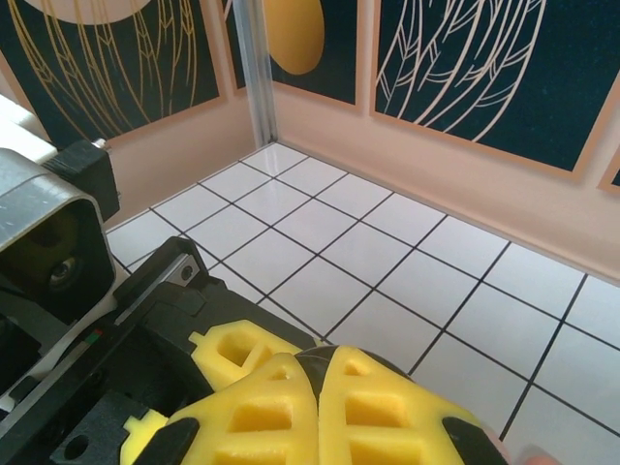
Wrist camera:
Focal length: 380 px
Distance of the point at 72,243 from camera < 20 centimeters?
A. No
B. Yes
B
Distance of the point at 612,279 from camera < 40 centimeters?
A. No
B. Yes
A
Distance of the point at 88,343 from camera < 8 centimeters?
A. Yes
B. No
B
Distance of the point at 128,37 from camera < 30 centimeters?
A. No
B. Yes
A
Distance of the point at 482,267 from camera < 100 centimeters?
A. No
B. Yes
B
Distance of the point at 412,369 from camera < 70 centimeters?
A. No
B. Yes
B
